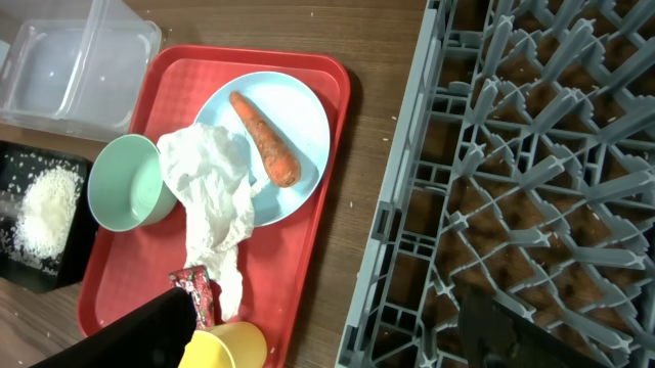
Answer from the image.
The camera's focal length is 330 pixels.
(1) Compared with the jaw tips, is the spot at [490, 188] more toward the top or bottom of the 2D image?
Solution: top
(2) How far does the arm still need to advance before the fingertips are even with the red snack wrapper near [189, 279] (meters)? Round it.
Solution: approx. 0.23 m
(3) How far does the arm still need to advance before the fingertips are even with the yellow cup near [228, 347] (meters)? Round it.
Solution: approx. 0.13 m
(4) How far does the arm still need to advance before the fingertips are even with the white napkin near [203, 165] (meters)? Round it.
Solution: approx. 0.26 m
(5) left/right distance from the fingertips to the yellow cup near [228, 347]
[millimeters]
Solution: left by 85 mm
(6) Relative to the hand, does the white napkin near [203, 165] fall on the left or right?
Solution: left
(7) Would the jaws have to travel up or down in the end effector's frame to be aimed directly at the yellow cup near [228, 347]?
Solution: down
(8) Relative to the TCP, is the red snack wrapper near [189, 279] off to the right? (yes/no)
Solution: no
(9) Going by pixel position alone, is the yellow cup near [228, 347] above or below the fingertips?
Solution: below
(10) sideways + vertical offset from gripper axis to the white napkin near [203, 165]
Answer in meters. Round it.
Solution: left by 0.13 m, then down by 0.06 m
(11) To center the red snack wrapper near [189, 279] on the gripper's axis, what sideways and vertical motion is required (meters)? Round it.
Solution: left by 0.16 m, then down by 0.19 m
